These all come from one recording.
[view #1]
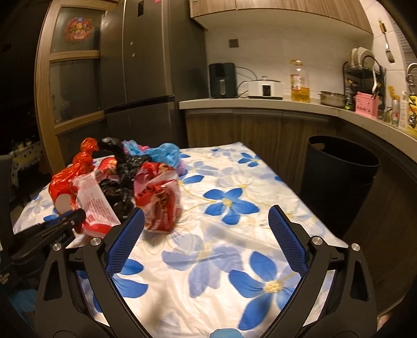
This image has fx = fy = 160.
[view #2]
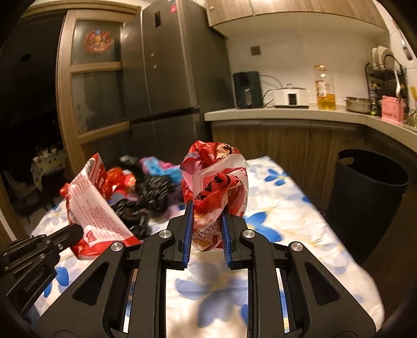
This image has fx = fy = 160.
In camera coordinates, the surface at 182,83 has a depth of 83.8 cm.
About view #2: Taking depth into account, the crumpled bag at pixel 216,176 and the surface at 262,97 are 120.3 cm apart.
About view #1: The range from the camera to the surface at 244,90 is 122.6 cm.
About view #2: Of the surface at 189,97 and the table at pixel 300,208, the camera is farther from the surface at 189,97.
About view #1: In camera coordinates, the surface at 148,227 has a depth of 18.6 cm.
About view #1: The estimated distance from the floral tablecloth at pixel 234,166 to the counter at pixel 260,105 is 55.4 cm.
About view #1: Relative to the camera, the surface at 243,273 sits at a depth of 15.3 cm.
